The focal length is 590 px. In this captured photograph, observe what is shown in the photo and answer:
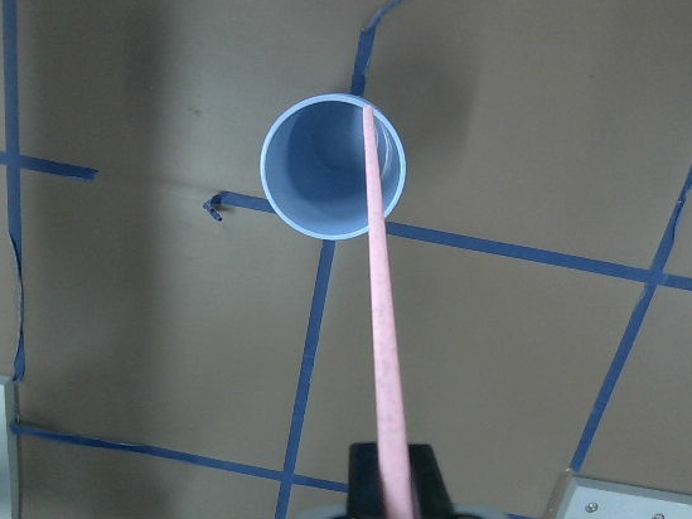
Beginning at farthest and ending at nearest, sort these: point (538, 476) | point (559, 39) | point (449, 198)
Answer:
point (538, 476) > point (449, 198) > point (559, 39)

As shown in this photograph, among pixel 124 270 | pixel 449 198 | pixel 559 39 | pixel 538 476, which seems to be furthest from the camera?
pixel 538 476

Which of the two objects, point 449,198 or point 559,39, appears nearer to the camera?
point 559,39

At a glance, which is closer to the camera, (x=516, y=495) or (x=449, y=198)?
(x=449, y=198)

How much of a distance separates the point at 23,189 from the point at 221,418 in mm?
239

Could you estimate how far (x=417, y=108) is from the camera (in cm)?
40.2

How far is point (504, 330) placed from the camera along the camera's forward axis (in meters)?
0.455

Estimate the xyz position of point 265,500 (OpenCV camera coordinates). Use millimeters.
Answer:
(-73, 218, 526)

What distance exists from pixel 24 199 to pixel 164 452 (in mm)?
242

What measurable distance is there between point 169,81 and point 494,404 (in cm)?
35.1

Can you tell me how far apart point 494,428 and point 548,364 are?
7.3 cm

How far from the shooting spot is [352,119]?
0.405 m

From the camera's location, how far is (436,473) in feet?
0.455

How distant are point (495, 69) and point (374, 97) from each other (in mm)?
82

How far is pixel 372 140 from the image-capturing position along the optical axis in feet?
0.929

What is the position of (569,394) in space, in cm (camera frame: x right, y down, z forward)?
(18.0, 11.0, 47.2)

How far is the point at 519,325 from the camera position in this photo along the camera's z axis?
0.453 metres

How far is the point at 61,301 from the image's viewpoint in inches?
18.42

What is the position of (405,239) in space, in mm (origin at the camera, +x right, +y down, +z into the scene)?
(44, -14, 435)

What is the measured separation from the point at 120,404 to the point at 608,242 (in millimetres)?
414

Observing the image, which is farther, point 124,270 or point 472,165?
point 124,270

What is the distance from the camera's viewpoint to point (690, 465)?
1.605 ft

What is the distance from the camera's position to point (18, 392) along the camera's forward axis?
19.70 inches
